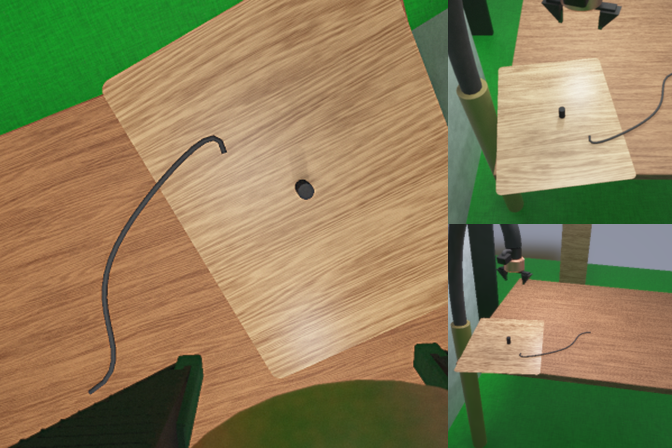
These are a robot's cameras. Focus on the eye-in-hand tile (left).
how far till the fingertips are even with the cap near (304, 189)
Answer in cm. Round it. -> ~26 centimetres
